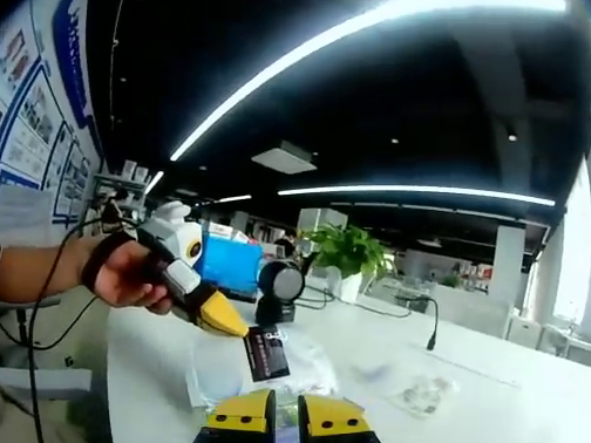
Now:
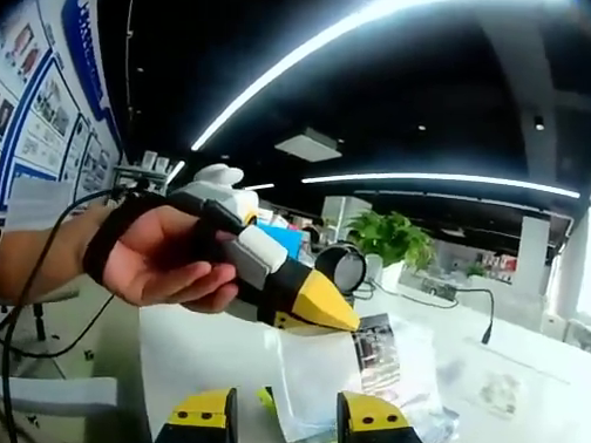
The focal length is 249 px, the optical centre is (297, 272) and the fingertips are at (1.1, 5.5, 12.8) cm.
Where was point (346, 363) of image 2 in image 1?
[242, 358]
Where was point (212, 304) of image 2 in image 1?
[159, 309]
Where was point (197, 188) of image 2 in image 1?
[152, 224]
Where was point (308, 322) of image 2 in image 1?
[213, 327]
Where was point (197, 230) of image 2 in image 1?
[148, 259]
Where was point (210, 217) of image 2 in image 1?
[156, 250]
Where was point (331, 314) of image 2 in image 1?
[223, 323]
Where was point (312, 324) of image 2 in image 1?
[215, 328]
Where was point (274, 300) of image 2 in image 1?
[195, 310]
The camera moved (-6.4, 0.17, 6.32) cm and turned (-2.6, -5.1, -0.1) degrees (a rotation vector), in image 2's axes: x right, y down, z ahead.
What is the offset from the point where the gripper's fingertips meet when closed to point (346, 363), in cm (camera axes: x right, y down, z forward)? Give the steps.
Match in image 1: (242, 358)
Lens distortion: too large to triangulate
Depth by eye ~ 14.4 cm
Right of the camera ~ 3.0 cm
Down from the camera ~ 5.6 cm
From the fingertips = (right, down, depth) - fingertips = (3.0, 5.6, 14.4) - (1.1, 5.5, 12.8) = (1.9, 0.1, 1.6) cm
Between the fingers? no
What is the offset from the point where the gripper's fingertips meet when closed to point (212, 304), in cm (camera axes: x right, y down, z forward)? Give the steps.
Match in image 1: (159, 309)
Lens distortion: too large to triangulate
Depth by eye ~ 15.3 cm
Right of the camera ~ -5.5 cm
Down from the camera ~ 2.0 cm
From the fingertips = (right, down, depth) - fingertips = (-5.5, 2.0, 15.3) - (1.1, 5.5, 12.8) = (-6.6, -3.5, 2.5) cm
Between the fingers? no
